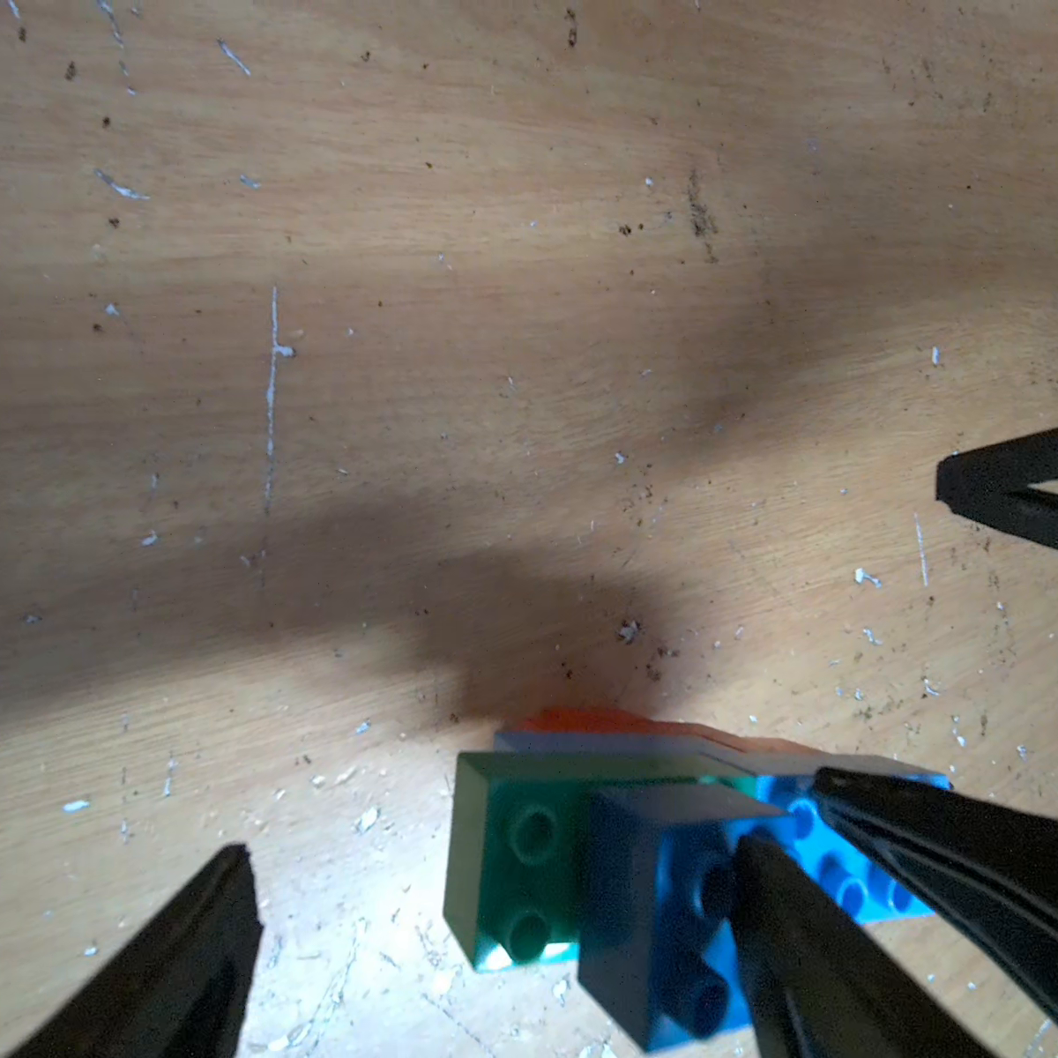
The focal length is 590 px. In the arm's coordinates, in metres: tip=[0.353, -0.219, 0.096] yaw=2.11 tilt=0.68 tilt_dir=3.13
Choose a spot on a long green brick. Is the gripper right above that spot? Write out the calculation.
Long green brick: at (521, 869)
Spot straight below the gripper: (479, 870)
Gap right in the image ≈ 0.007 m
Gap up in the image ≈ -0.001 m
Image right, in the arm's axes = (cos(yaw), sin(yaw)) = (cos(2.11), sin(2.11)) = (-0.513, 0.858)
Image up, in the arm's axes = (-sin(yaw), cos(yaw)) = (-0.858, -0.513)
Move = gap right × image right + gap up × image up = 0.007 × (-0.513, 0.858) + (-0.001) × (-0.858, -0.513) = (-0.003, 0.007) m
Goal = tip + move = (0.353, -0.219) + (-0.003, 0.007) = (0.350, -0.212) m
Distance to move = √((-0.003)² + 0.007²) = 0.008 m
Lined up (within 0.02 m)? 0.008 < 0.02, so yes
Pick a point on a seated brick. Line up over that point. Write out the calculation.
Seated brick: at (651, 917)
Spot straight below the gripper: (479, 870)
Gap right in the image ≈ 0.020 m
Gap up in the image ≈ -0.002 m
Image right, in the arm's axes = (cos(yaw), sin(yaw)) = (cos(2.11), sin(2.11)) = (-0.513, 0.858)
Image up, in the arm's axes = (-sin(yaw), cos(yaw)) = (-0.858, -0.513)
Move = gap right × image right + gap up × image up = 0.020 × (-0.513, 0.858) + (-0.002) × (-0.858, -0.513) = (-0.009, 0.018) m
Goal = tip + move = (0.353, -0.219) + (-0.009, 0.018) = (0.344, -0.201) m
Distance to move = √((-0.009)² + 0.018²) = 0.02012 m
Lined up to begin with (within 0.02 m)? 0.02012 ≥ 0.02, so no
